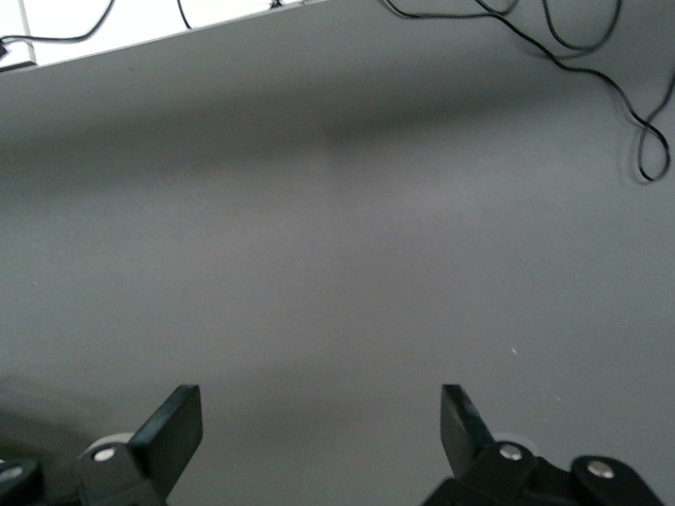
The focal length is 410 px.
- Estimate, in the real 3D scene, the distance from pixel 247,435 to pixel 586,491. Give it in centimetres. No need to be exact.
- 56 centimetres
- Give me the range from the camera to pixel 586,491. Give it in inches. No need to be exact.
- 4 inches
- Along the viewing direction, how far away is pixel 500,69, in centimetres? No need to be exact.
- 53 centimetres
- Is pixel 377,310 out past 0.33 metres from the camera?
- Yep
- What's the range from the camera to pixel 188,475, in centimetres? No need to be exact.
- 59 centimetres
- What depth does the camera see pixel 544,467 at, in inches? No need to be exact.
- 4 inches
